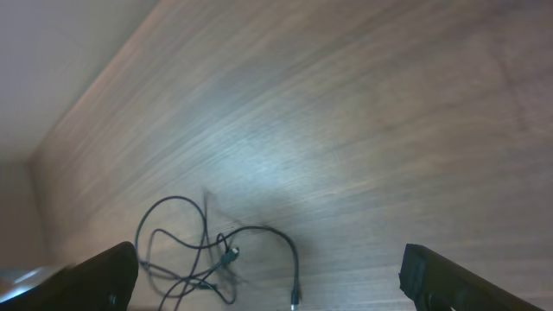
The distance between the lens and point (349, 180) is 30.8 cm.
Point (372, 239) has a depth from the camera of 29.9 cm.
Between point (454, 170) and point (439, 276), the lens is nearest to point (439, 276).
